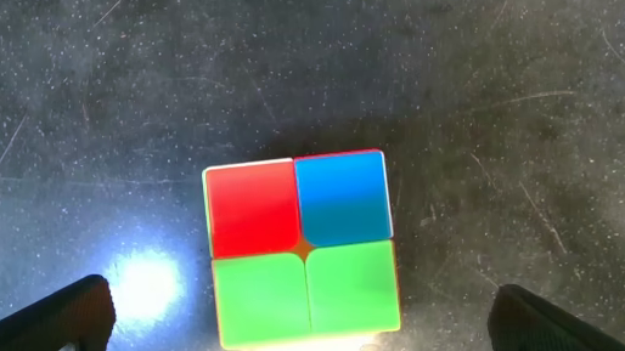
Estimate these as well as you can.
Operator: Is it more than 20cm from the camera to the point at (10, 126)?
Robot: no
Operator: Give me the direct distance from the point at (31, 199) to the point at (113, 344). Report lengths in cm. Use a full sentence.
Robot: The estimated distance from the point at (113, 344) to the point at (31, 199) is 6.6cm.
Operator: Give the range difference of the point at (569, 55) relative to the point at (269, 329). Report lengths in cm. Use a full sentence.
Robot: In this image, the point at (569, 55) is behind the point at (269, 329) by roughly 5.7cm.
